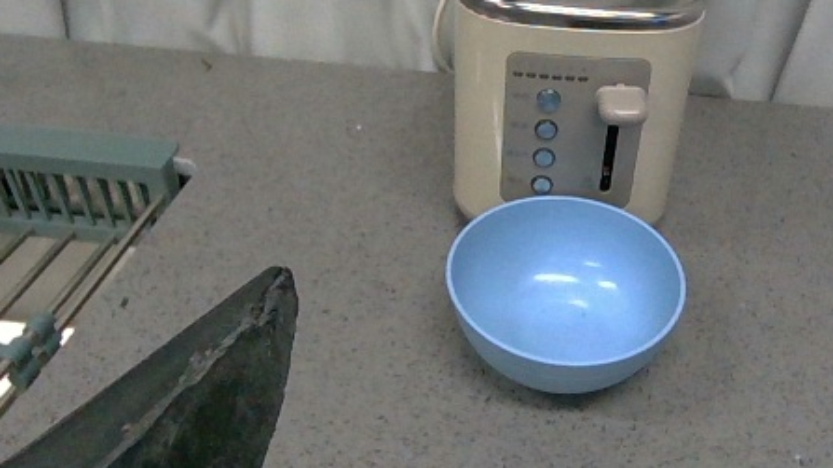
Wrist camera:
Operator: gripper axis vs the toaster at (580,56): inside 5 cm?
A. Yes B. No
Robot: B. No
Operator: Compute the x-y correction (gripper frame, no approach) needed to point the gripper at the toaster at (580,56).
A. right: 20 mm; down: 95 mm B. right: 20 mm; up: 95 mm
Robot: A. right: 20 mm; down: 95 mm
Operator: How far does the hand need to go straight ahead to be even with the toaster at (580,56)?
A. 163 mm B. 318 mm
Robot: B. 318 mm
